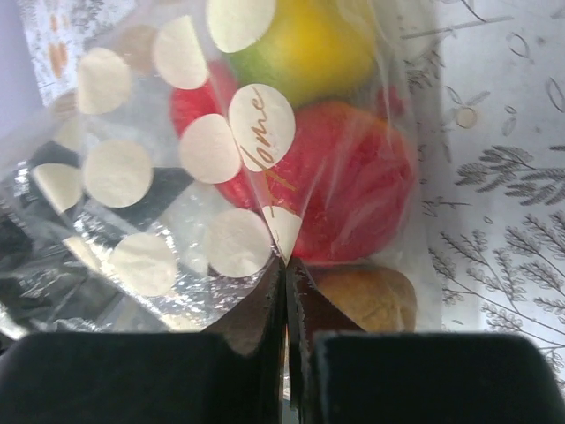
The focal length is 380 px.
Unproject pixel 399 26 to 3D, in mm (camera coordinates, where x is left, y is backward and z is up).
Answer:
(-56, -181, 88)

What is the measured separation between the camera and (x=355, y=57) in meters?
0.152

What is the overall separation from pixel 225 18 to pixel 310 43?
1.35 inches

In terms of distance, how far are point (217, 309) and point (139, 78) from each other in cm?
10.4

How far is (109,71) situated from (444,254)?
182mm

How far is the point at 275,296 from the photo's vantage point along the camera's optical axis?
0.330ft

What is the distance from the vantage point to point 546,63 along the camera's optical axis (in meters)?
0.144

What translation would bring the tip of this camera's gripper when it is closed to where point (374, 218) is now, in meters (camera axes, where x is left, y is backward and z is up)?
(-0.039, -0.018, 0.017)

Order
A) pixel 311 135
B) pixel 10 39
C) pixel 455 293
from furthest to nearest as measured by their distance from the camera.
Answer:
pixel 10 39, pixel 455 293, pixel 311 135

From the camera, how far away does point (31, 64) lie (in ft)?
2.099

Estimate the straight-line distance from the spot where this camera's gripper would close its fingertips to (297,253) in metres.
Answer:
0.005

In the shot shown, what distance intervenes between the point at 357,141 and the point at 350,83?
0.023m

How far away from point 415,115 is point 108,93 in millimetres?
143

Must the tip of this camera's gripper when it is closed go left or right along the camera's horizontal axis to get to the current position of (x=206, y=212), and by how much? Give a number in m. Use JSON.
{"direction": "left", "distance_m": 0.034}

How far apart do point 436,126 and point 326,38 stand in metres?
0.072

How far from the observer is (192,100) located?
15.8 cm

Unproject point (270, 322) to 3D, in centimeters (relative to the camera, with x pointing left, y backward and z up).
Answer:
(0.3, -8.3, -2.4)

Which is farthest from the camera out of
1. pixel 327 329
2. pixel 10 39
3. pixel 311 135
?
pixel 10 39

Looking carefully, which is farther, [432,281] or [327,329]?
[432,281]

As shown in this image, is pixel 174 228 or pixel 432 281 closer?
pixel 174 228

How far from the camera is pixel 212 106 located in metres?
0.156

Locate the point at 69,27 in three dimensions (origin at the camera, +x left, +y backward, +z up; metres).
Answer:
(0.262, -0.472, 0.226)

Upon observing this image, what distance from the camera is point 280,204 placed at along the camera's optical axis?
0.151m

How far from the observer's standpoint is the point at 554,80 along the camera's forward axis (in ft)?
0.472

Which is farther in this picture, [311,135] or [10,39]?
[10,39]

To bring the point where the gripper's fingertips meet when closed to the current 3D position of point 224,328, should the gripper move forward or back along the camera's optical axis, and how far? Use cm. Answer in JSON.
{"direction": "back", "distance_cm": 7.0}

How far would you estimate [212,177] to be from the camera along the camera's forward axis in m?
0.160
